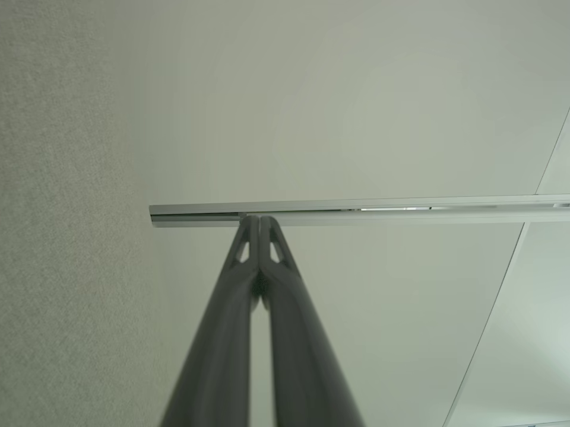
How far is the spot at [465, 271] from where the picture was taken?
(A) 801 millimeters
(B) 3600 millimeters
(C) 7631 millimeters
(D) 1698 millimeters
(A) 801 millimeters
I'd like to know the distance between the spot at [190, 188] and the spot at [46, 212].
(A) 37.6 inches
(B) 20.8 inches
(B) 20.8 inches
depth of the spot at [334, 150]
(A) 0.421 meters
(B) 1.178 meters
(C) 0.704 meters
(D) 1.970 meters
(C) 0.704 meters
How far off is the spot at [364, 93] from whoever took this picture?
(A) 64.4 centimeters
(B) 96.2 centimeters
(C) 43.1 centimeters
(A) 64.4 centimeters
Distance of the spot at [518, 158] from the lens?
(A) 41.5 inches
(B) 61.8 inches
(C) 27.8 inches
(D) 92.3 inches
(C) 27.8 inches
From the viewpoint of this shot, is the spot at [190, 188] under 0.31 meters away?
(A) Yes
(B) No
(B) No
